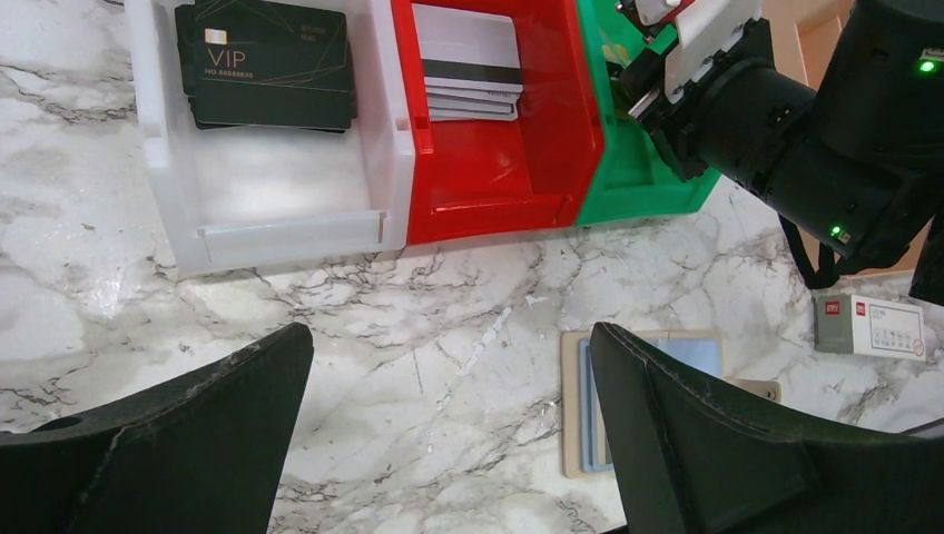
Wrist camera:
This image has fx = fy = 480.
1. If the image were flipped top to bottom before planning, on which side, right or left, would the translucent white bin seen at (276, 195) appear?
left
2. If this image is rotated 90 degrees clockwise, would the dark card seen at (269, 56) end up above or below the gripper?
above
